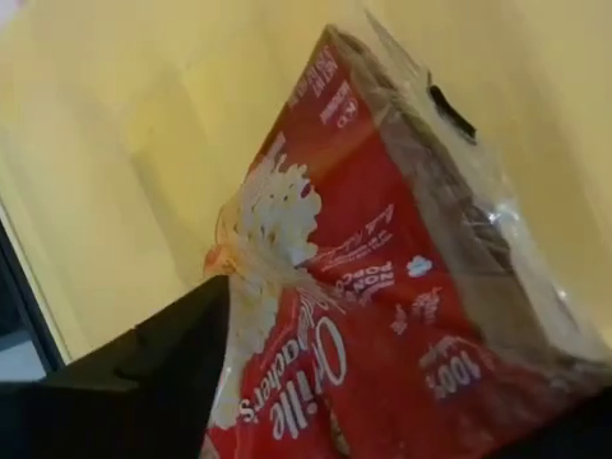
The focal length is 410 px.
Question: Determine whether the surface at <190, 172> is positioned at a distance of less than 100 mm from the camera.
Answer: No.

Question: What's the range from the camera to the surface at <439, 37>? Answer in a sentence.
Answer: It's 153 mm away.

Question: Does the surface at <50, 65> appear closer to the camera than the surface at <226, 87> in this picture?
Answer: No.

